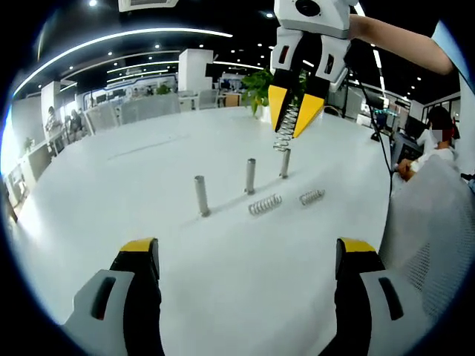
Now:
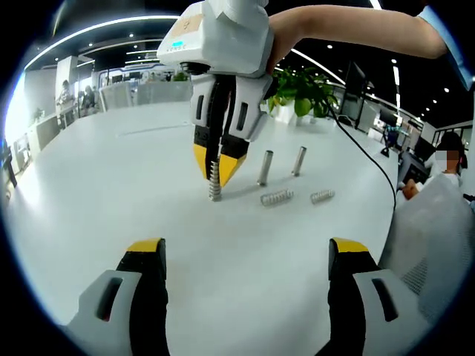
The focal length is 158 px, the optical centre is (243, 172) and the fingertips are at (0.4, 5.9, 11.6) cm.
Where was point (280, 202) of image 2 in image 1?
[269, 208]
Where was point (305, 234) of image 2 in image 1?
[297, 239]
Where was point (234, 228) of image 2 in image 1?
[225, 242]
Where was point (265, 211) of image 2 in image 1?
[254, 219]
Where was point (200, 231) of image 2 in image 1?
[193, 247]
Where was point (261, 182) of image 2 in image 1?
[248, 190]
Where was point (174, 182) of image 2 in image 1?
[166, 201]
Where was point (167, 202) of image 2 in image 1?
[160, 222]
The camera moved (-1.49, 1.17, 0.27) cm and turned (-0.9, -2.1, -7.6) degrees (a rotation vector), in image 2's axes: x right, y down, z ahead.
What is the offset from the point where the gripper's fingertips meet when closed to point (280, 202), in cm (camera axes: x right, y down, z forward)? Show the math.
Match in image 1: (269, 208)
Lens distortion: too large to triangulate
Depth by eye ≈ 22.4 cm
Right of the camera ≈ 5.5 cm
Down from the camera ≈ 4.3 cm
From the fingertips = (right, down, depth) − fingertips = (5.5, 4.3, 22.4) − (0.4, 5.9, 11.6) = (5.1, -1.6, 10.8) cm
Is that point where the fingertips would close? no
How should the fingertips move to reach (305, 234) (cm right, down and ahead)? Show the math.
Match in image 1: (297, 239)
Lens distortion: too large to triangulate
Depth by eye ≈ 17.4 cm
Right of the camera ≈ 7.7 cm
Down from the camera ≈ 7.7 cm
From the fingertips = (right, down, depth) − fingertips = (7.7, 7.7, 17.4) − (0.4, 5.9, 11.6) = (7.3, 1.8, 5.8) cm
Is that point where the fingertips would close? no
